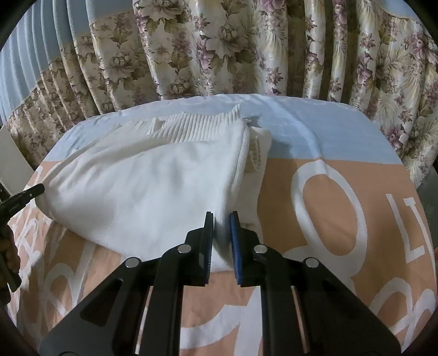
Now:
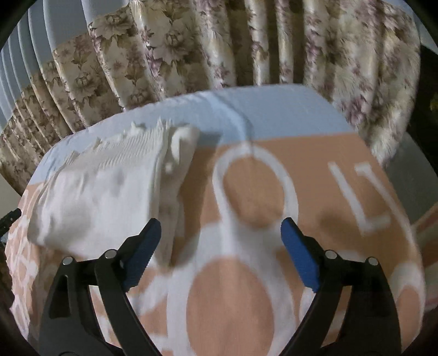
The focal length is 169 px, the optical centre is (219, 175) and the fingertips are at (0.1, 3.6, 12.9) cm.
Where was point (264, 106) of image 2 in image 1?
[327, 123]
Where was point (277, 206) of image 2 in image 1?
[352, 231]
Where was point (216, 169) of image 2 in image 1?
[293, 182]
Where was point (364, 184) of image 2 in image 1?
[410, 217]
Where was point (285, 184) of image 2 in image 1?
[357, 210]
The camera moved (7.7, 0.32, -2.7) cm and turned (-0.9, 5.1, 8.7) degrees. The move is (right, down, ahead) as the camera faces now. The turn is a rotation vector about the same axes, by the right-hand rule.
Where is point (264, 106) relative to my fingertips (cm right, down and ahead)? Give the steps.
Match in image 1: (327, 123)
Lens distortion: too large to triangulate
Estimated depth ≈ 31.3 cm
Right of the camera ≈ 9.1 cm
Down from the camera ≈ -13.8 cm
Offset = (right, down, depth) - fingertips = (9.1, -13.8, 31.3) - (0.1, 3.6, 12.9) = (9.0, -17.4, 18.4) cm
If I closed now, would that point be between the fingertips? no
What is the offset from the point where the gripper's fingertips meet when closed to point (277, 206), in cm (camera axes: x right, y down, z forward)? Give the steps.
Match in image 1: (352, 231)
Lens distortion: too large to triangulate
Estimated depth ≈ 17.5 cm
Right of the camera ≈ 6.4 cm
Down from the camera ≈ 3.4 cm
Offset = (right, down, depth) - fingertips = (6.4, 3.4, 17.5) - (0.1, 3.6, 12.9) = (6.3, -0.2, 4.6) cm
If I closed now, would that point be between the fingertips? no
